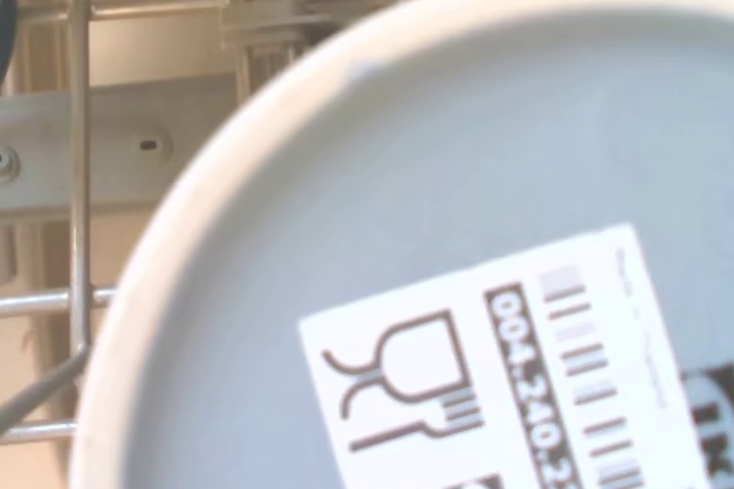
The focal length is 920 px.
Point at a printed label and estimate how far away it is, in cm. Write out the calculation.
Location: (502, 393)
Opposite edges: (341, 470), (676, 374)
Size in the image = √((676 − 341)² + (470 − 374)²) = 348 px
Actual size ≈ 2.5 cm
Depth = focal length × actual size ÷ size in the image = 920 × 2.5 ÷ 348 = 6.6 cm
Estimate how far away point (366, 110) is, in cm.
6.5
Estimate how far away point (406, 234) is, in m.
0.066
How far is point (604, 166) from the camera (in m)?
0.066
